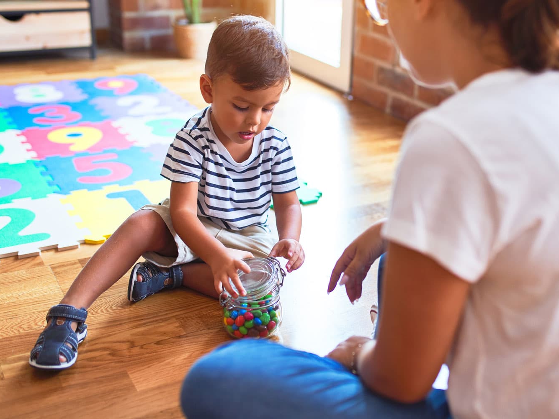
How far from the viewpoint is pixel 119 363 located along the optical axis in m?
1.18

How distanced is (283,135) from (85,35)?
2.43 metres

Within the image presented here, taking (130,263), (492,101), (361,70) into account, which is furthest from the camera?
(361,70)

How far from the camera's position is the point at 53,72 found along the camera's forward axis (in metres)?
3.21

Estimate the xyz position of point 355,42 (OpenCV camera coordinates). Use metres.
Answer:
(0.33, -0.74, 2.91)

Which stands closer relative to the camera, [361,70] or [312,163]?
[312,163]

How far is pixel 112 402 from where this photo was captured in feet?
3.54

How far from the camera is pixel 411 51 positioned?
0.68 m

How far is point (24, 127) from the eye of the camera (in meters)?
2.41

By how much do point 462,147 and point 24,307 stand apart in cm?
108

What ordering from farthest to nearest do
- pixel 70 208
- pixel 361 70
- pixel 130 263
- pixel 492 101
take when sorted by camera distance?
pixel 361 70, pixel 70 208, pixel 130 263, pixel 492 101

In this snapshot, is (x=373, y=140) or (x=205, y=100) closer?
(x=205, y=100)

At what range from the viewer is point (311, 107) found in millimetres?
2803

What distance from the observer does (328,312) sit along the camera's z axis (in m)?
1.36

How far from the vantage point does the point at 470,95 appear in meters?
0.58

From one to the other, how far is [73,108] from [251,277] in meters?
1.71

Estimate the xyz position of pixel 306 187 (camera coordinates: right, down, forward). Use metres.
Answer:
(0.08, -0.06, 1.97)

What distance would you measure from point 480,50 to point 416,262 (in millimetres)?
214

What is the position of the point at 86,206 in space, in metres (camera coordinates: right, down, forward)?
(-0.52, -0.01, 1.79)

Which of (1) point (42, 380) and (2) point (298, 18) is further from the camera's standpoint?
(2) point (298, 18)

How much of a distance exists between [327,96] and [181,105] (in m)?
0.68

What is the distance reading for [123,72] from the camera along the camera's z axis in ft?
10.7

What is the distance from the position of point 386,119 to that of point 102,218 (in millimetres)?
1375
